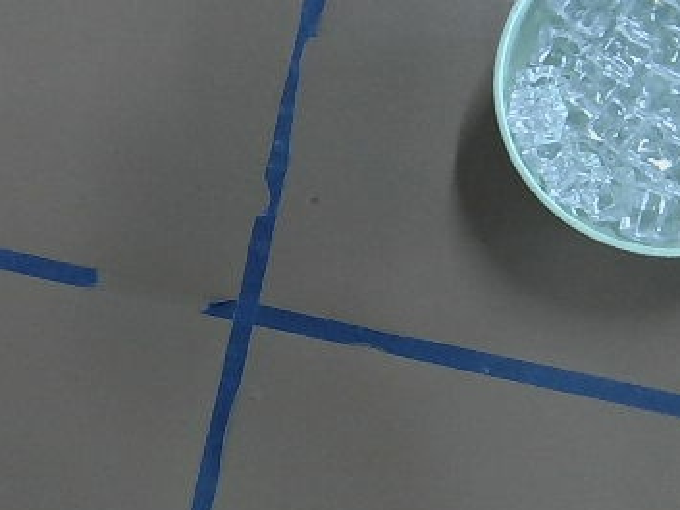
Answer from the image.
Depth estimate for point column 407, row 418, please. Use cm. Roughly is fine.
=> 40 cm
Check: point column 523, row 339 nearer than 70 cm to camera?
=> Yep
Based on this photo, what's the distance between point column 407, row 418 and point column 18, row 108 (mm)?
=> 235 mm
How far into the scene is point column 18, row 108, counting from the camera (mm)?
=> 425 mm
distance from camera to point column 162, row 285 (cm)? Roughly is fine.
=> 42 cm
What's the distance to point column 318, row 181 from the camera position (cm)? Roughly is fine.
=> 41 cm
